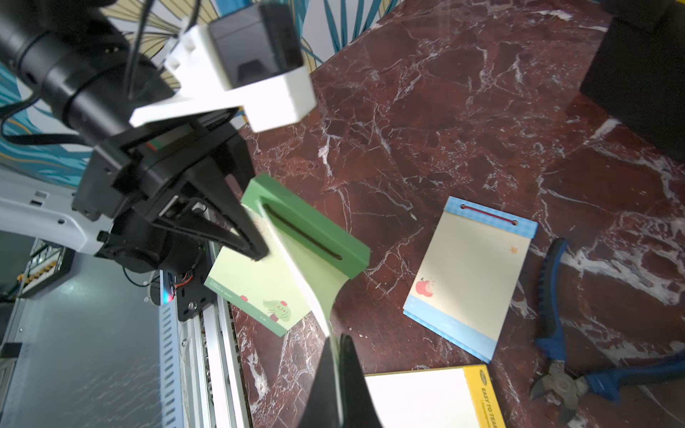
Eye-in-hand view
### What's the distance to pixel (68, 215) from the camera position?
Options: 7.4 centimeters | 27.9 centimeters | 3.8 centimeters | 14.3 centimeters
27.9 centimeters

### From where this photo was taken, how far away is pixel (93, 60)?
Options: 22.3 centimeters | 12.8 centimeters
12.8 centimeters

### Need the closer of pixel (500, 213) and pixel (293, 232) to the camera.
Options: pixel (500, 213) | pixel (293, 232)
pixel (293, 232)

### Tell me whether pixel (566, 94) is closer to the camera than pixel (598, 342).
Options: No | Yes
No

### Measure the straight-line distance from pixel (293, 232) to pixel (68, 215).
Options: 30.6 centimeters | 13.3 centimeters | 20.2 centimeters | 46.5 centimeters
30.6 centimeters

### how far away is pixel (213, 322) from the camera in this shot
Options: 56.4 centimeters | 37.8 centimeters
37.8 centimeters

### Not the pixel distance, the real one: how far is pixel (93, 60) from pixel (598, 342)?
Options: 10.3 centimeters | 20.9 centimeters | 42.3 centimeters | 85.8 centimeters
42.3 centimeters

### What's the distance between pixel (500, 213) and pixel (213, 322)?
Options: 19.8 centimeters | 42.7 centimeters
42.7 centimeters

